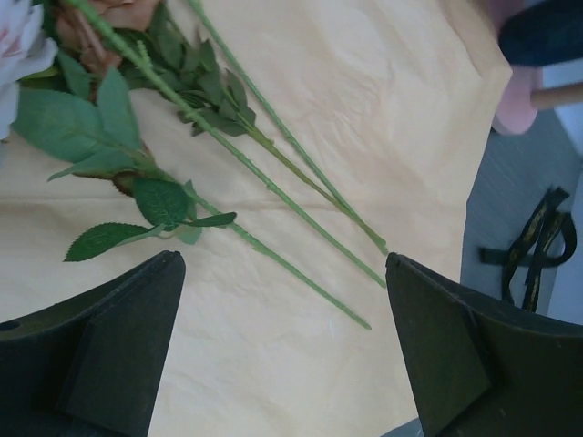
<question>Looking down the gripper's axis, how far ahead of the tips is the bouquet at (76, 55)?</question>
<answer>Looks like 11.4 centimeters.</answer>
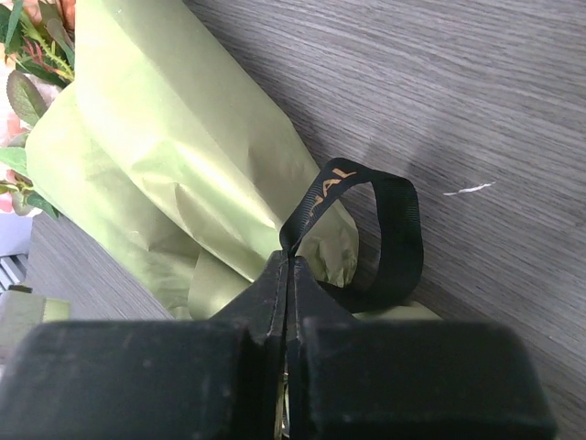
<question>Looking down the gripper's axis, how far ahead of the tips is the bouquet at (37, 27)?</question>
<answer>Looks like 19.5 centimeters.</answer>
